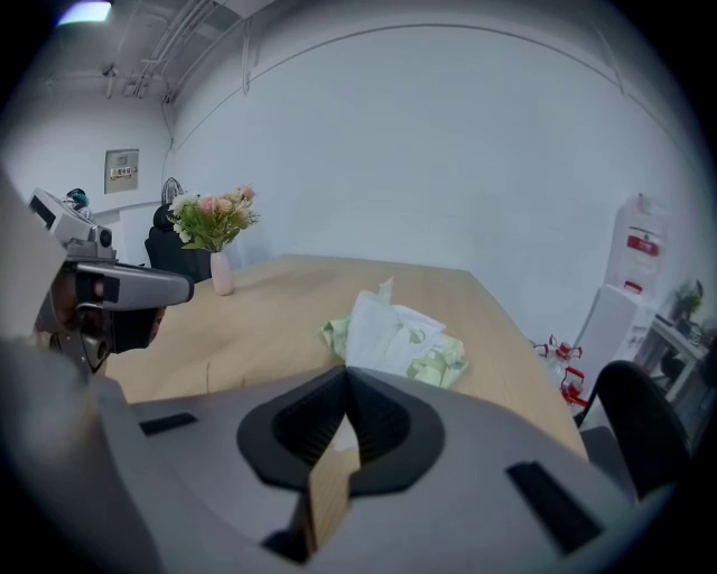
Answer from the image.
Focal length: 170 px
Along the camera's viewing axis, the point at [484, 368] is 8.1 in out.
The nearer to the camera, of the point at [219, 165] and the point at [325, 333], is the point at [325, 333].
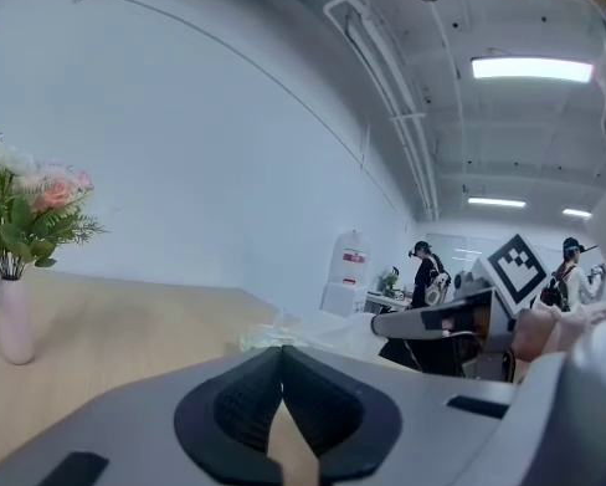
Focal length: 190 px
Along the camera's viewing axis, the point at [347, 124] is 69.3 in out.
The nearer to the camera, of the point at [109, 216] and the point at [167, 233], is the point at [109, 216].
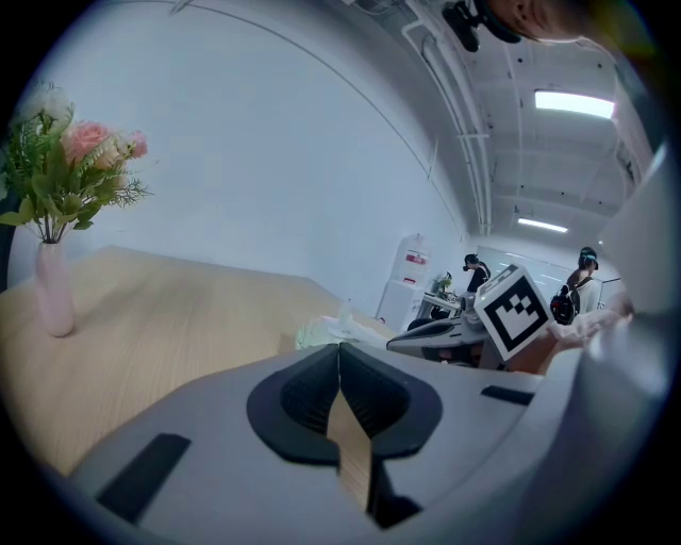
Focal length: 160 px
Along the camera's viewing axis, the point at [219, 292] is 15.3 in out.
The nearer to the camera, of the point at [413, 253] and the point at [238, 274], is the point at [238, 274].
